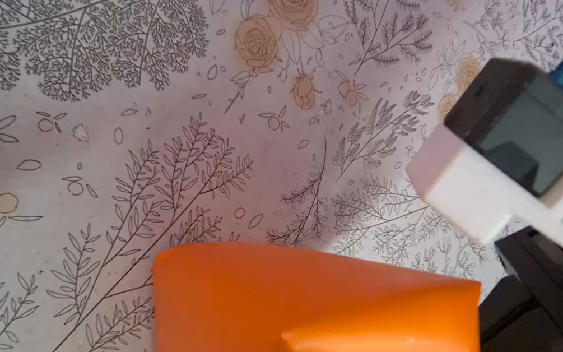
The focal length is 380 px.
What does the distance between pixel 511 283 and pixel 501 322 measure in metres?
0.02

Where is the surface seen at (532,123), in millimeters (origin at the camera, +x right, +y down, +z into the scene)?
(73, -14, 105)

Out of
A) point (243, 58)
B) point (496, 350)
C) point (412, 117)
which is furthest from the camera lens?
point (412, 117)

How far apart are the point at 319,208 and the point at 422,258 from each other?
0.355 feet

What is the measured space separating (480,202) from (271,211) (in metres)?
0.14

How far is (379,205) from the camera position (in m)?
0.27

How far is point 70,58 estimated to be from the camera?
0.18 meters

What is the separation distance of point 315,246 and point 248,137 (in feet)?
0.26

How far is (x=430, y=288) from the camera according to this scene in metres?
0.11

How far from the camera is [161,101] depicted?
0.667 feet

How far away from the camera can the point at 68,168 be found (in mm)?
182

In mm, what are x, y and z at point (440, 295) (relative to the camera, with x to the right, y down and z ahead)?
(48, 34, 107)

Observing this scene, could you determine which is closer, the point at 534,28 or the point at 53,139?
the point at 53,139

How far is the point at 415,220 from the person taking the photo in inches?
11.46

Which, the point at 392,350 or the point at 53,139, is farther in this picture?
the point at 53,139

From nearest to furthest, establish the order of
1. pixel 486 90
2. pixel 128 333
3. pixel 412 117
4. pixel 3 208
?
pixel 486 90
pixel 3 208
pixel 128 333
pixel 412 117

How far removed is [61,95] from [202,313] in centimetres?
11.8

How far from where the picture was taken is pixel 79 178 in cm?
18.4

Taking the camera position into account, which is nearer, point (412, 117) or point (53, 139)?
point (53, 139)

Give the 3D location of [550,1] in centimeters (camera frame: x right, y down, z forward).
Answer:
(28.8, -17.2, 39.9)

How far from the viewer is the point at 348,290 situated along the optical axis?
0.11 metres

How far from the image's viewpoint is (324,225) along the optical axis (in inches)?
9.81

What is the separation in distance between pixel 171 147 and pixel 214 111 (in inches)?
1.23
